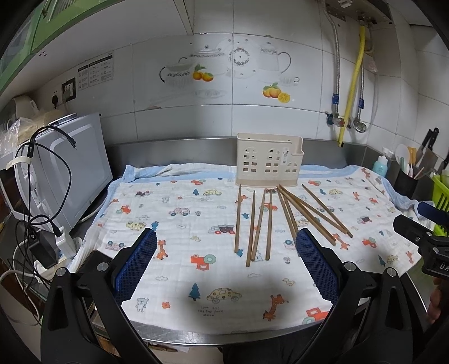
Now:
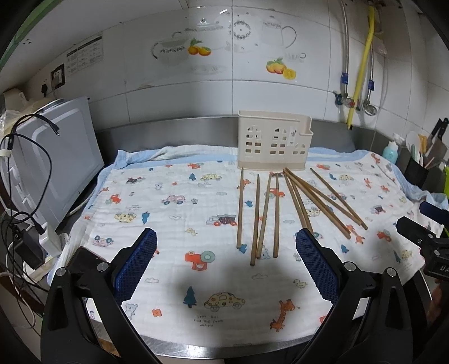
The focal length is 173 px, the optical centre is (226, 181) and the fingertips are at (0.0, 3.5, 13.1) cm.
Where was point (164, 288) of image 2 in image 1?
[172, 284]
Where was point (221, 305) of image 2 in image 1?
[221, 298]
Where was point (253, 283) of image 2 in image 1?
[248, 280]
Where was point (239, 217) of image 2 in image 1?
[237, 227]
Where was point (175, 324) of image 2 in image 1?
[182, 314]
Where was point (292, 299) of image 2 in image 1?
[282, 294]
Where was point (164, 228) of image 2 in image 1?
[171, 235]
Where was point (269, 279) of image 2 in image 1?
[262, 278]
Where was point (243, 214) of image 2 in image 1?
[240, 224]
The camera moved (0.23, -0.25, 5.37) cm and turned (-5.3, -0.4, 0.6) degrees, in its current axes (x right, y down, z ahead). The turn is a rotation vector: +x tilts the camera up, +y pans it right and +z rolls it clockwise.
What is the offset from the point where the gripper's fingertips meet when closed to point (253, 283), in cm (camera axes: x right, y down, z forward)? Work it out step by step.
Same point in image 1: (248, 280)
Lens distortion: large, but it mostly cancels out here
With the camera's turn undone = (248, 280) rotated by (5.3, 0.4, -0.6) degrees = (249, 260)
Shift in y = 260 - 283 = -23 px
Pixels from centre = 260 - 181 = 79 px
Depth = (focal length * move down - pixels from centre * move ahead) / shift = (173 * (-0.25) - 79 * 5.37) / (-23) = (-43.25 - 424.23) / (-23) = -467.48 / (-23) = 20.3 cm
Right of the camera ~ 3.7 cm
Down from the camera ~ 13.9 cm
From the fingertips = (right, down, depth) - fingertips = (3.7, 13.9, 20.3) - (0.0, 3.5, 13.1) = (3.7, 10.4, 7.2) cm
Between the fingers? no
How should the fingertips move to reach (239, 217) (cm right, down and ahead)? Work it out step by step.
Same point in image 1: (237, 227)
Lens distortion: small
With the camera's turn undone = (237, 227) rotated by (5.3, 0.4, -0.6) degrees = (238, 210)
Shift in y = 210 - 217 = -7 px, too small to triangulate
Depth ~ 31.1 cm
Right of the camera = (x - centre x) * depth / focal length = (239 - 226) * 31.1 / 173 = 2.3 cm
Down from the camera = (y - centre y) * depth / focal length = (217 - 181) * 31.1 / 173 = 6.5 cm
From the fingertips = (right, down, depth) - fingertips = (2.3, 6.5, 31.1) - (0.0, 3.5, 13.1) = (2.3, 3.0, 18.0) cm
Between the fingers? no
